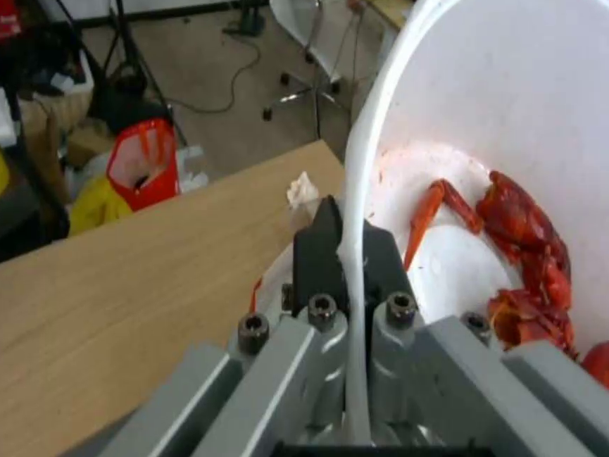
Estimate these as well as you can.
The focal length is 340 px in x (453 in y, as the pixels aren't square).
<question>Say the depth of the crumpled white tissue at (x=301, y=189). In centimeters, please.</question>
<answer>About 69.0 cm.</answer>
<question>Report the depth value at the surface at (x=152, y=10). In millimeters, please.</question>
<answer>About 2564 mm.</answer>
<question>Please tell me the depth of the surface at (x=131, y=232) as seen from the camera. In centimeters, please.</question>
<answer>About 58.5 cm.</answer>
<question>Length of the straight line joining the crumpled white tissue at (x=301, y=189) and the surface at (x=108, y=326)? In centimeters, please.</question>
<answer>About 37.9 cm.</answer>
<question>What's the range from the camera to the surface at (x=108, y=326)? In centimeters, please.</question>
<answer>About 49.5 cm.</answer>
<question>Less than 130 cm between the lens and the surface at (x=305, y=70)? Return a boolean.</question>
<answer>False</answer>
